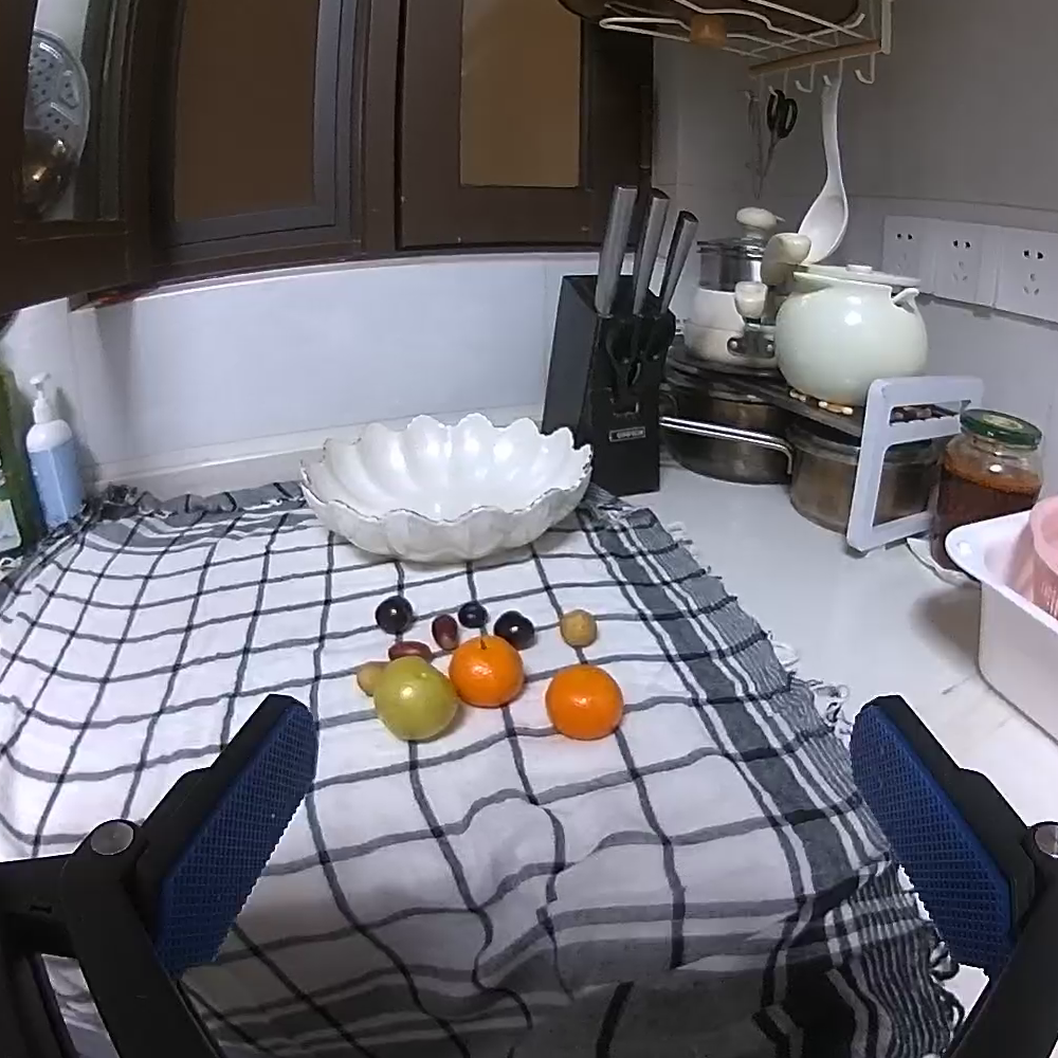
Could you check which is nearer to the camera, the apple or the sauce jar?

The apple

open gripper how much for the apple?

About 4.8 centimeters

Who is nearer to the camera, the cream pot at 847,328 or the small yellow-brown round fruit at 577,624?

The small yellow-brown round fruit

